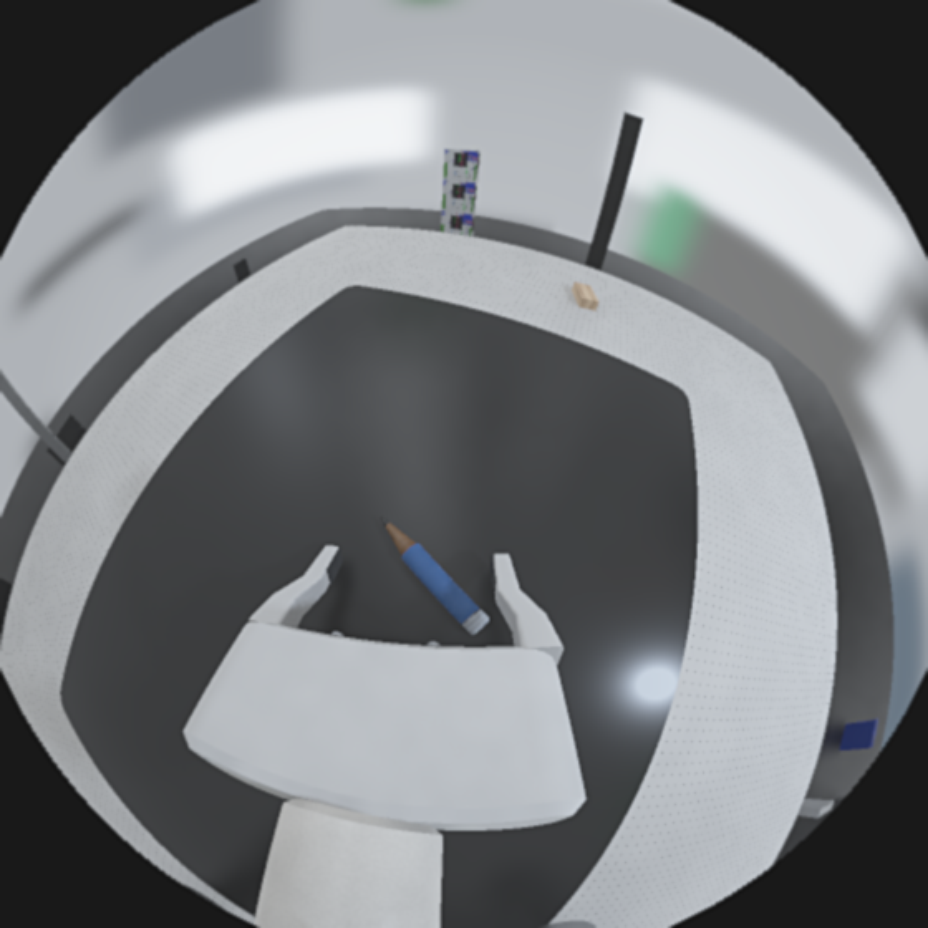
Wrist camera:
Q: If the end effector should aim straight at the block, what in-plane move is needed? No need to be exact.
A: right by 7 in and up by 7 in
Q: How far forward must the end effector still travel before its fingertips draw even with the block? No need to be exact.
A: 11 in
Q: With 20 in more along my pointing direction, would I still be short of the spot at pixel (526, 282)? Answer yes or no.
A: no
